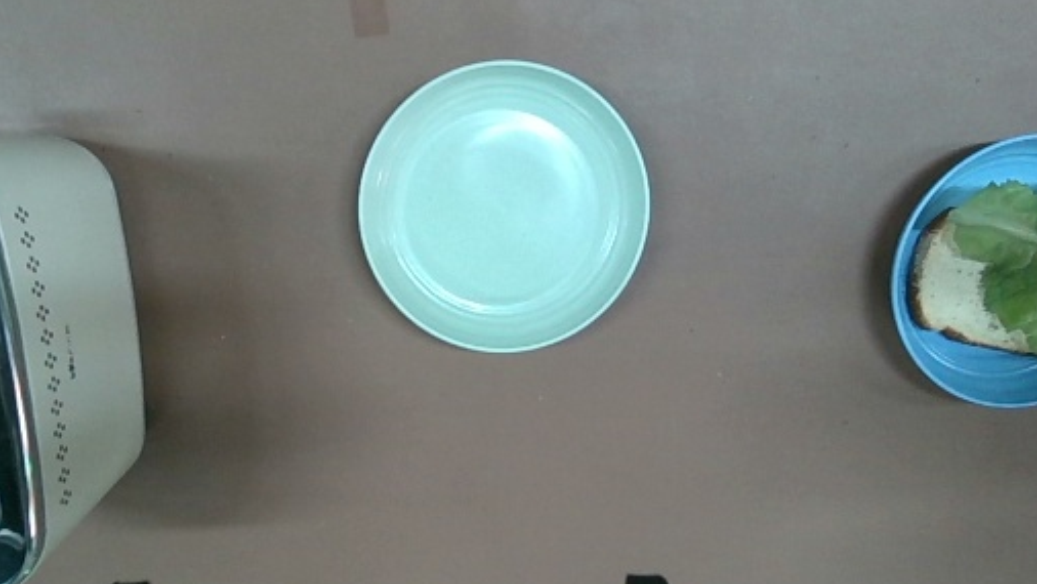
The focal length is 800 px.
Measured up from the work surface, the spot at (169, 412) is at 0 inches.
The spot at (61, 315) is 5 inches above the work surface.
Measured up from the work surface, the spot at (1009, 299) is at 1 inch.
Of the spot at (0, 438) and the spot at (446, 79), the spot at (0, 438) is higher.
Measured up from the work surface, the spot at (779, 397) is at 0 inches.
